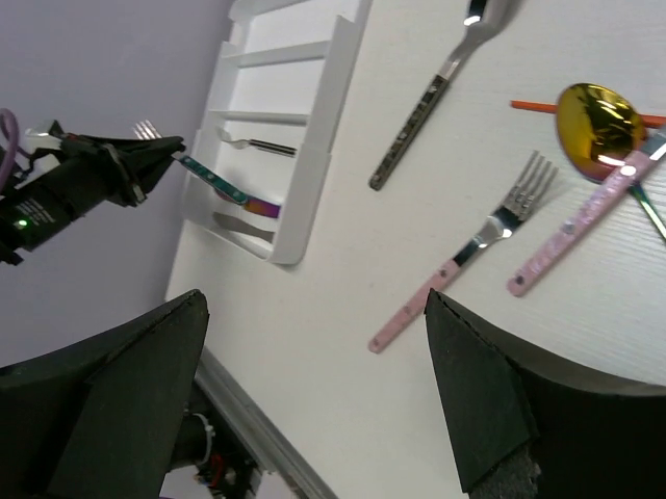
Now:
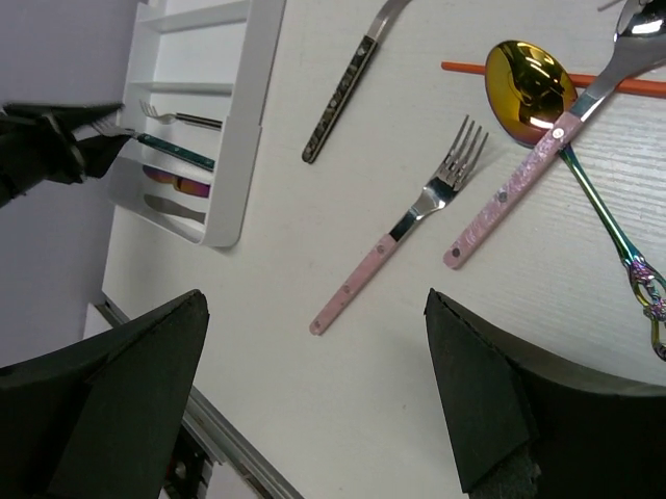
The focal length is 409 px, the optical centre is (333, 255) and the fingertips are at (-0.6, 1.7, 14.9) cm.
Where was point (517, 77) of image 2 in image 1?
[589, 118]
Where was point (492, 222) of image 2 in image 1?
[558, 253]
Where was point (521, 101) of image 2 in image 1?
[593, 140]
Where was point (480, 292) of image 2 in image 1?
[543, 320]
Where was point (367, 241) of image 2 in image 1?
[430, 266]
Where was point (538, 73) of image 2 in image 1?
[609, 114]
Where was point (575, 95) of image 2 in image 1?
[646, 134]
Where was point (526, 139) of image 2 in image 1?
[594, 175]
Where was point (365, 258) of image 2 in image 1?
[427, 281]
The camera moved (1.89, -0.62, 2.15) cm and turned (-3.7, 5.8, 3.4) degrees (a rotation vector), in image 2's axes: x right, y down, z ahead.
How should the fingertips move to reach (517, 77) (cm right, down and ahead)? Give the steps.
In image 1: (589, 118)
Lens distortion: small, but the point shifts too little to triangulate reliably
Estimated depth ~ 23.2 cm
Right of the camera ~ 10.6 cm
Down from the camera ~ -10.3 cm
From the fingertips = (right, down, depth) - fingertips = (10.6, -10.3, 23.2) - (-0.6, 1.7, 14.9) = (11.2, -12.0, 8.3) cm
Would closing now pinch that exact spot? no
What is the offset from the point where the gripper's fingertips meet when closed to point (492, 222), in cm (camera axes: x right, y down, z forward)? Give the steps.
In image 1: (558, 253)
Lens distortion: small, but the point shifts too little to triangulate reliably
Estimated depth ~ 25.8 cm
Right of the camera = (x - centre x) * depth / focal length = (492 - 333) * 25.8 / 409 = 10.0 cm
Down from the camera = (y - centre y) * depth / focal length = (222 - 255) * 25.8 / 409 = -2.1 cm
From the fingertips = (right, down, depth) - fingertips = (10.0, -2.1, 25.8) - (-0.6, 1.7, 14.9) = (10.6, -3.8, 10.9) cm
Would closing now pinch that exact spot? no
